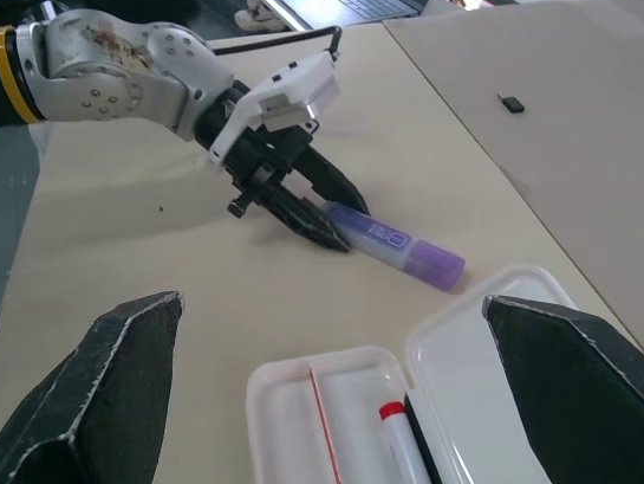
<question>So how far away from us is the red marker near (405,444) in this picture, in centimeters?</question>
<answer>23.1 cm</answer>
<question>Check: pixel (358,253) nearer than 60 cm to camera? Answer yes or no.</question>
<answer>Yes</answer>
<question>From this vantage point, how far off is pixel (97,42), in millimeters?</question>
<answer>285 mm</answer>
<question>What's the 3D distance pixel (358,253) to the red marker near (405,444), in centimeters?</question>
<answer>13.7 cm</answer>
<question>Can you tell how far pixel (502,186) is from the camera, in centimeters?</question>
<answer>38.6 cm</answer>
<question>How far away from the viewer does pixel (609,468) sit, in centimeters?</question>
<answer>6.8 cm</answer>
